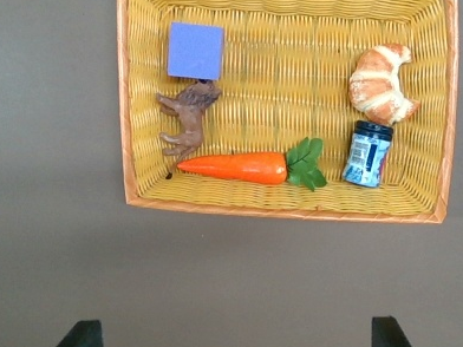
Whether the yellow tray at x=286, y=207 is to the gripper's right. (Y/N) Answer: Y
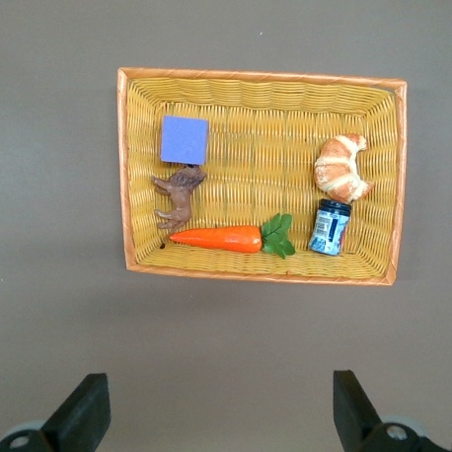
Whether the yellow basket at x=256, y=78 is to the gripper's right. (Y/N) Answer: Y
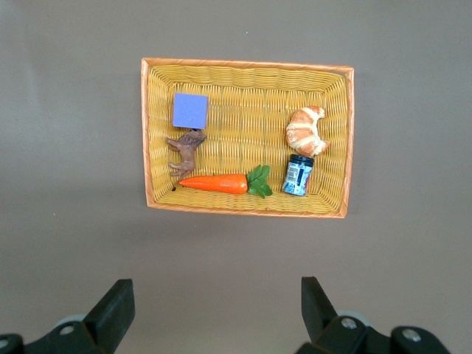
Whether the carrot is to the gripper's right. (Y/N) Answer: N
